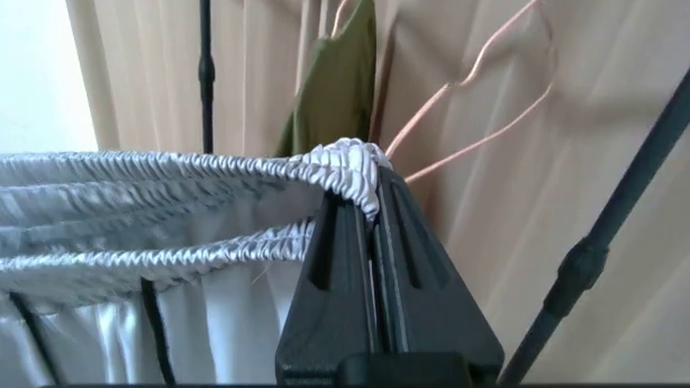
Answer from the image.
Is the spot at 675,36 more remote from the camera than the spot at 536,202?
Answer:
No.
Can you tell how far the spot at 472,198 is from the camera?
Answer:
Approximately 64.3 centimetres.
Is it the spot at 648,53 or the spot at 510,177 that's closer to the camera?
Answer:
The spot at 648,53.
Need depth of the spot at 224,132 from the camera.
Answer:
Approximately 93.3 centimetres.
